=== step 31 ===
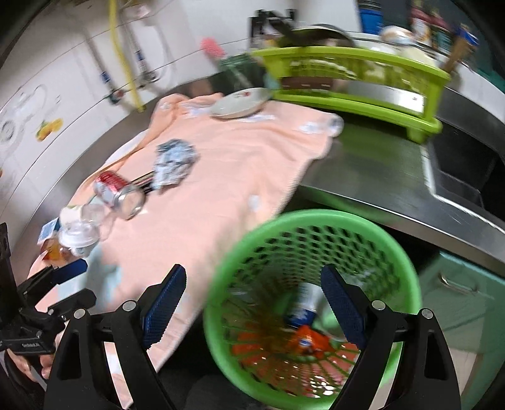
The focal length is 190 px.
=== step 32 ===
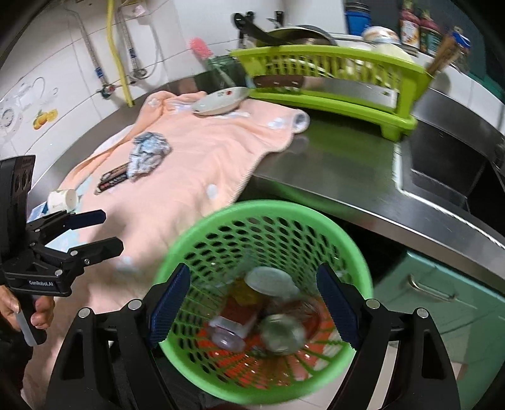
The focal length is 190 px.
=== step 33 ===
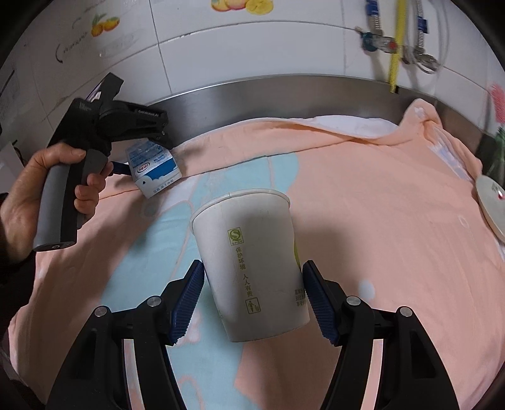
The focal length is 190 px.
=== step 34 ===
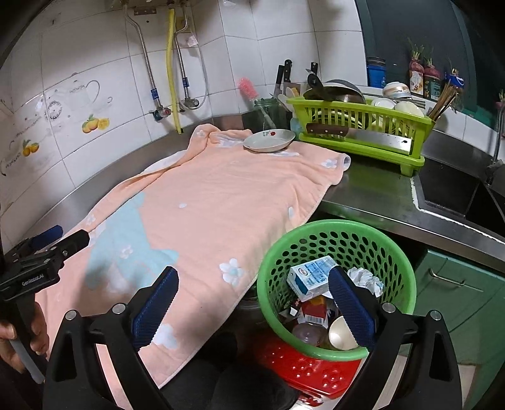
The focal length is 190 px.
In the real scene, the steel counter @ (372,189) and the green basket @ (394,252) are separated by 0.16 m, point to point.
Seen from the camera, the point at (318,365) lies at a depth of 0.34 m.
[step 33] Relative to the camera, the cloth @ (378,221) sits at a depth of 0.19 m.
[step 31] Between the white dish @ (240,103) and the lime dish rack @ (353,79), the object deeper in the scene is the white dish.
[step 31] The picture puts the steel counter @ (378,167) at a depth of 0.26 m.
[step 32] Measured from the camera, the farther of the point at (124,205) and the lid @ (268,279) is the lid @ (268,279).
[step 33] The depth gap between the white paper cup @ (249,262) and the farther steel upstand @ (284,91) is 0.19 m.
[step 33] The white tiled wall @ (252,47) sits 0.23 m from the camera.
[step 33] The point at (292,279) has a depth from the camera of 0.10 m.
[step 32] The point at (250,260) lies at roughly 0.37 m from the camera.
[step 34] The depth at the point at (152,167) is 0.59 m.
